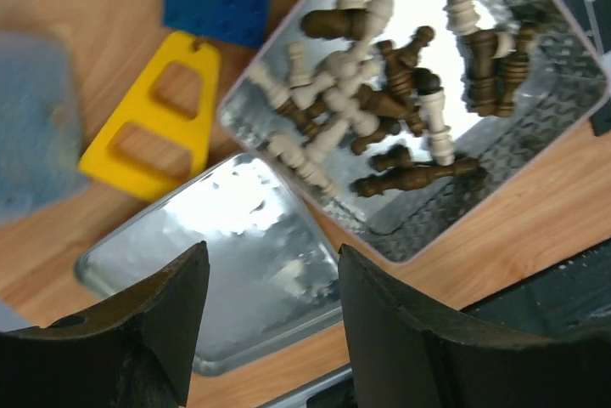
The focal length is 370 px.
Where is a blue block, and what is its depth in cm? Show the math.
Pixel: (228, 20)
Endpoints: (164, 23), (265, 23)
Size in the image = 265 − 164 = 101 px
Actual size ≈ 6.3 cm
Distance from the camera = focal length × actual size / size in the image = 370 × 6.3 / 101 = 23.1 cm
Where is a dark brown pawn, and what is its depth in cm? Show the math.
Pixel: (328, 25)
Endpoints: (300, 25), (364, 25)
Size in the image = 364 − 300 = 64 px
Actual size ≈ 3.9 cm
Distance from the camera = focal length × actual size / size in the image = 370 × 3.9 / 64 = 22.5 cm
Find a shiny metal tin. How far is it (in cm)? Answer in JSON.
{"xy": [236, 210], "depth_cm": 29.2}
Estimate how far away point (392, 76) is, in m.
0.239
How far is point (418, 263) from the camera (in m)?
0.322
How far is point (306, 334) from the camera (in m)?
0.351
